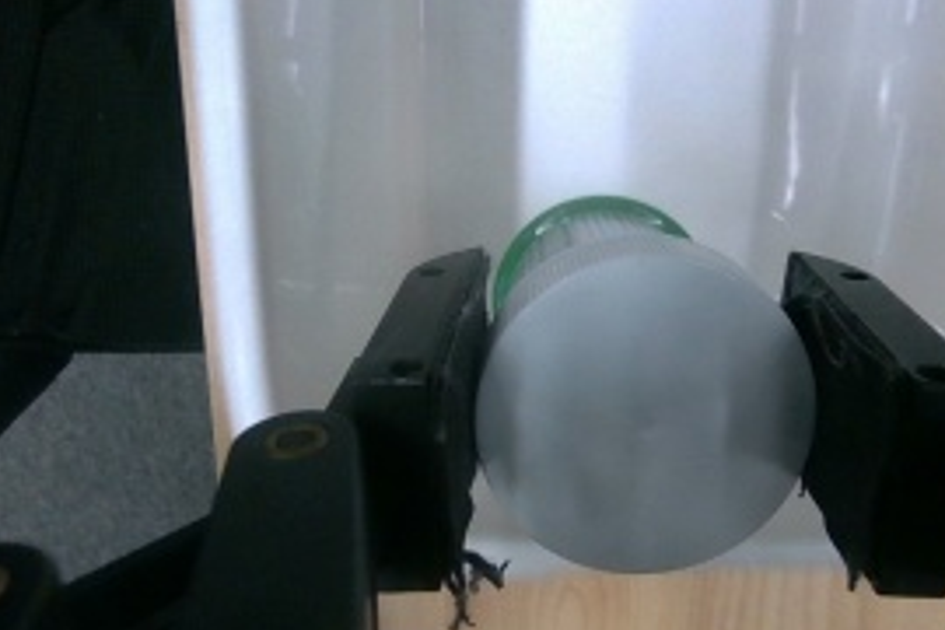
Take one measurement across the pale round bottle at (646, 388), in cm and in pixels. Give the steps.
Physical span: about 3.8 cm
Endpoints: (485, 367), (815, 410)
Apparent span = sqrt((815 - 485)^2 + (410 - 367)^2) = 333 px
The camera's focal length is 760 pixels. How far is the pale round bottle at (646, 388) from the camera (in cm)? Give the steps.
Depth = focal length * physical span / apparent span = 760 * 3.8 / 333 = 8.7 cm
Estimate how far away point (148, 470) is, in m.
0.924
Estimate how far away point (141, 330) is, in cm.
31.5
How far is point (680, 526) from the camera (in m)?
0.090
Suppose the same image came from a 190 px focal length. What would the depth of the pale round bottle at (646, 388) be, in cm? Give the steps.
Depth = focal length * physical span / apparent span = 190 * 3.8 / 333 = 2.2 cm
